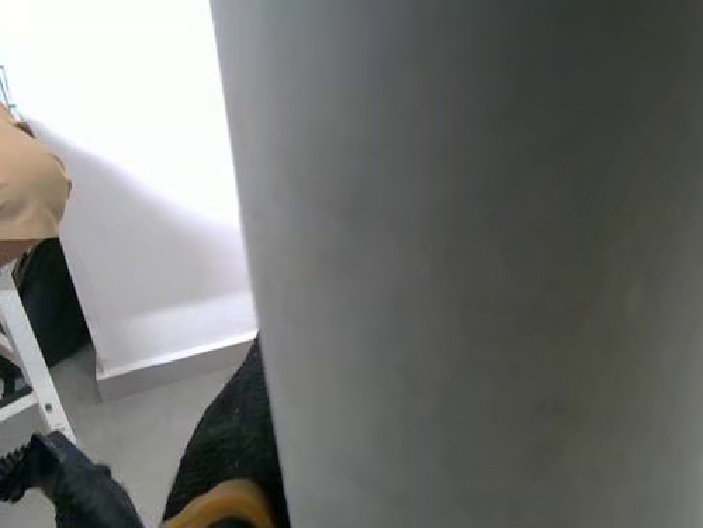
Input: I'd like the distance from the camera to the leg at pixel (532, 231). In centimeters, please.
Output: 4.6 cm
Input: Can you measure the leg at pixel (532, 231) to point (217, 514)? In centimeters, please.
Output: 4.5 cm
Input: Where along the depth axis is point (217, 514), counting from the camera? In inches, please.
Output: 2.5 in
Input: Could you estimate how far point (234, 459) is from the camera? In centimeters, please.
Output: 6.8 cm
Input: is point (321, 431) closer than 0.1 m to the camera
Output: Yes
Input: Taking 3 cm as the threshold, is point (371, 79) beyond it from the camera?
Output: Yes
